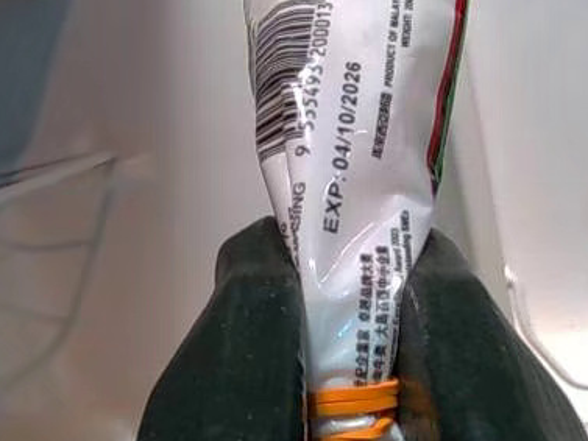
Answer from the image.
Is the gap between the camera and the point at (574, 11) smaller than 100 millimeters? Reply YES or NO. NO
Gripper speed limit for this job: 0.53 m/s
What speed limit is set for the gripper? 0.53 m/s
Is it the case that the point at (571, 234) lies farther from the camera than the white printed plastic packet @ (359, 117)? Reply YES or NO. YES
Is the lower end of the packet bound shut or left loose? It is bound shut with an orange band.
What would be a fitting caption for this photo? A gripper holds a banded plastic packet between its dark fingers.
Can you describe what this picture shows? Two dark gripper fingers hold a white printed plastic packet with a barcode and an orange band around its lower end, against a pale, blurry background.
